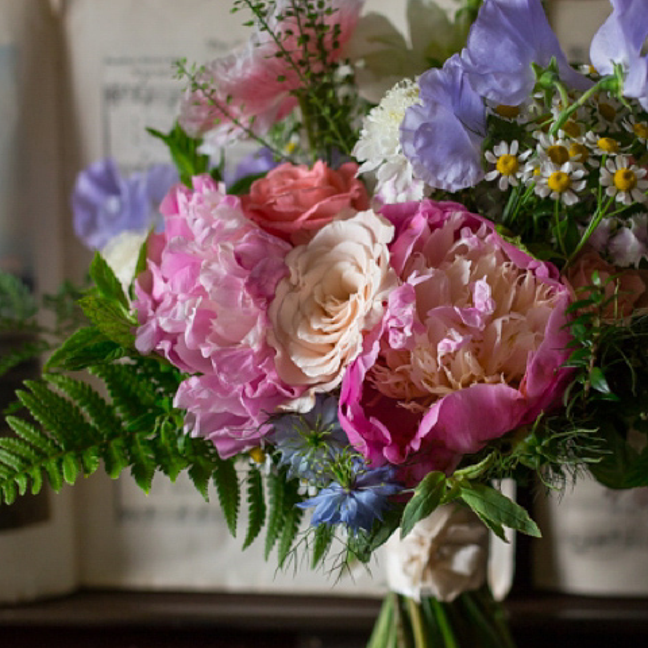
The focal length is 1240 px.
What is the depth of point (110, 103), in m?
0.610
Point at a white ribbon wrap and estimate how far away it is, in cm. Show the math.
Location: (448, 558)
Opposite edges: (384, 562), (513, 552)
Apparent size = √((513 − 384)² + (562 − 552)²) = 129 px
Physical size ≈ 5.2 cm
Depth = focal length × physical size / apparent size = 1240 × 5.2 / 129 = 50.0 cm
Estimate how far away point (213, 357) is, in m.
0.411
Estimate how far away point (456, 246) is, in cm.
40.9
